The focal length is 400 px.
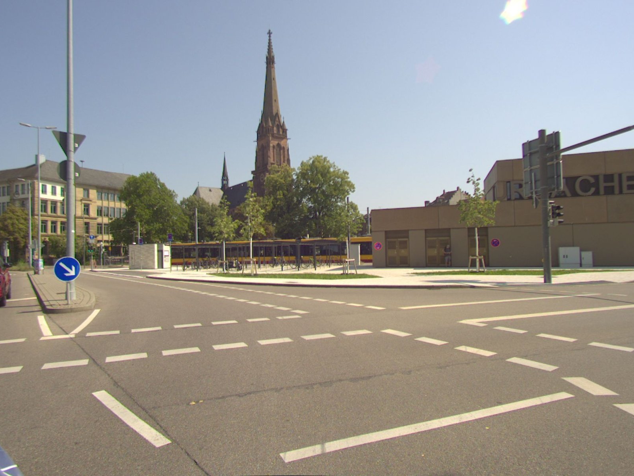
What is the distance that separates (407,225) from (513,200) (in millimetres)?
7415

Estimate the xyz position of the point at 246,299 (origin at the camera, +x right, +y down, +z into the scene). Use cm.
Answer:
(-202, 171, 1120)

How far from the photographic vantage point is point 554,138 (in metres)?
16.9

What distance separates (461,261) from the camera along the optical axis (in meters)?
30.0

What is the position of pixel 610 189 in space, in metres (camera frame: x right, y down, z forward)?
(19.34, -3.15, 27.55)

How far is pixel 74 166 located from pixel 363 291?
945 centimetres

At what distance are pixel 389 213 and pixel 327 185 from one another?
158 ft

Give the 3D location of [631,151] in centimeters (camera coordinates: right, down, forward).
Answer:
(2043, -548, 2721)

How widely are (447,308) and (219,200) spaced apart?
2407cm

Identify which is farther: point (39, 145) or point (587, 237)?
point (39, 145)

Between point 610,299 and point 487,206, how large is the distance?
1396cm

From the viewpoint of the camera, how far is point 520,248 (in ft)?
94.7

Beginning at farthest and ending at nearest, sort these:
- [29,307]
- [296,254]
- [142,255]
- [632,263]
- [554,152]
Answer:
[296,254] → [142,255] → [632,263] → [554,152] → [29,307]

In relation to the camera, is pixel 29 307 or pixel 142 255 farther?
pixel 142 255

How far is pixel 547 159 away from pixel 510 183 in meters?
12.8

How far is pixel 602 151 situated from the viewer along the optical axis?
27.7 metres

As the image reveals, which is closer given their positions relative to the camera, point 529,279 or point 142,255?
point 529,279

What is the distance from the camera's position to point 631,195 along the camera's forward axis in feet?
89.1

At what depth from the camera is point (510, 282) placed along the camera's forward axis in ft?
55.2

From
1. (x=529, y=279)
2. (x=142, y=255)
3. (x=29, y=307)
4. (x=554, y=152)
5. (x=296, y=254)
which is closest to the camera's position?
(x=29, y=307)

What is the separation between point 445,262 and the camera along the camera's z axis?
30.6m

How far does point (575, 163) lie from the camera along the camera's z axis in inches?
1102

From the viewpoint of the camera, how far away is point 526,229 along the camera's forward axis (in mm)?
28811
